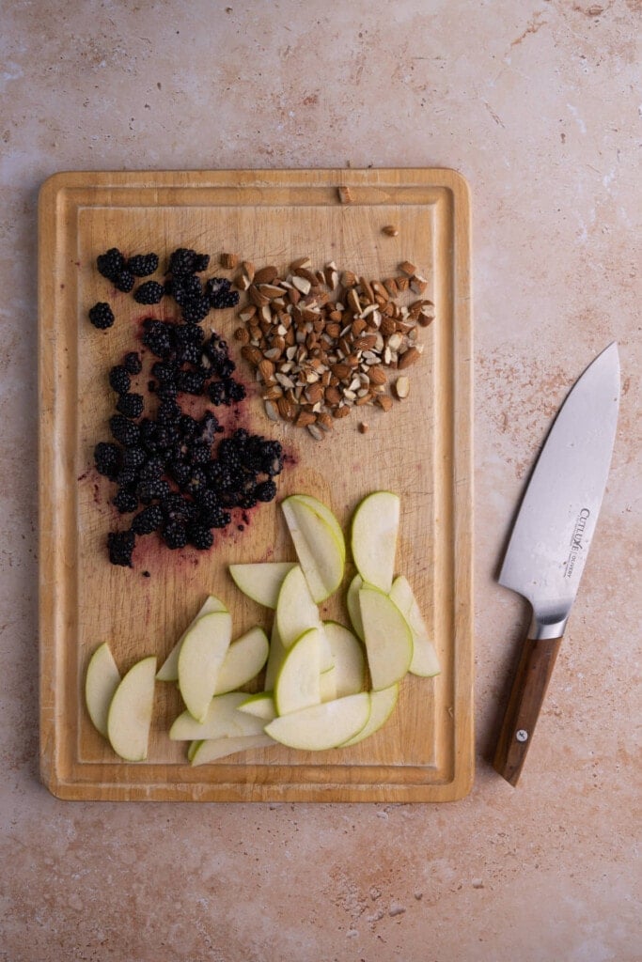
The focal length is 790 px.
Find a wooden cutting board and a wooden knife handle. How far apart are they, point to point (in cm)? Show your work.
Wooden cutting board: pixel (314, 468), depth ~ 55.1 cm
Wooden knife handle: pixel (524, 705), depth ~ 54.7 cm
Difference across the image ~ 22.0 cm
Depth difference = 55.1 - 54.7 = 0.4 cm
Total distance = sqrt(difference across the image**2 + depth difference**2) = sqrt(22.0**2 + 0.4**2) = 22.0 cm
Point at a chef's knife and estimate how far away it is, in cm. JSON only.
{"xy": [555, 543], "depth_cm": 55.5}
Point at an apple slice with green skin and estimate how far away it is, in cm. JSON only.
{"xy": [203, 661], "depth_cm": 53.6}
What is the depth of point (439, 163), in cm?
56.2
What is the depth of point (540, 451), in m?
0.56
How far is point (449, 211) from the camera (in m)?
0.55
